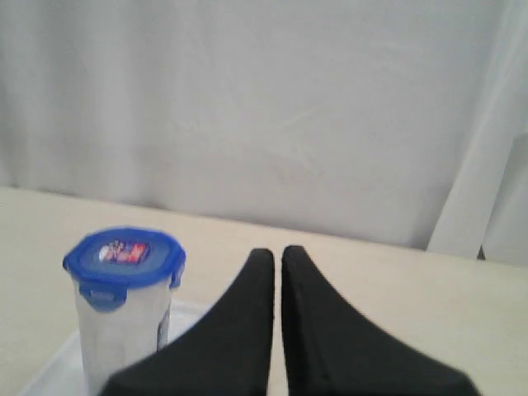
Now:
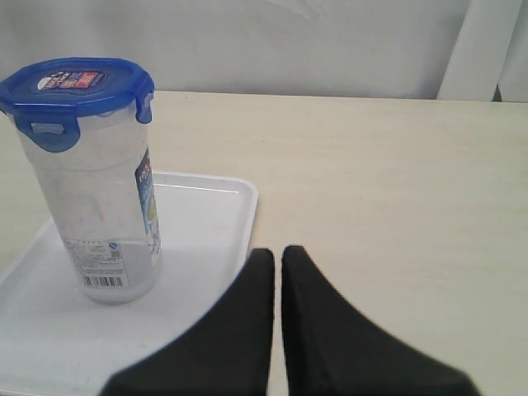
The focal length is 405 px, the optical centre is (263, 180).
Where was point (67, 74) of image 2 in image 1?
[121, 245]
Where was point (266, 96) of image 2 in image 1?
[273, 228]
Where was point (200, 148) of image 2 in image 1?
[209, 277]
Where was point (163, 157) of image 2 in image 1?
hidden
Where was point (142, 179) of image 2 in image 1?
[162, 329]
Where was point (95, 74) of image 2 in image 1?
[143, 247]
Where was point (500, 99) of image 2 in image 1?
[484, 258]
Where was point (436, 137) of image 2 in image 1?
[422, 291]
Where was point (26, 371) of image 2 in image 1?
out of view
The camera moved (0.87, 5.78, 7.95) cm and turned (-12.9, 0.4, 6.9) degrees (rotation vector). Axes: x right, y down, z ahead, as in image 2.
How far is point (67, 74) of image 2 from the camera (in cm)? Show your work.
In image 1: (121, 245)
Lens distortion: small
With the camera's turn undone = (121, 245) rotated by (12.9, -0.4, -6.9) degrees = (123, 170)
Parallax in y = 170 - 74 = 96 px
Pixels from centre = 170 - 180 = -10 px
Depth = (focal length · move down - pixels from centre · move ahead) / parallax = (405 · 5.78 - (-10) · 7.95) / 96 = (2340.9 - (-79.5)) / 96 = 2420.4 / 96 = 25.2 cm
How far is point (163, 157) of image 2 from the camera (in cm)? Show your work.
In image 1: hidden, so can't triangulate
Depth by eye ≈ 53.3 cm
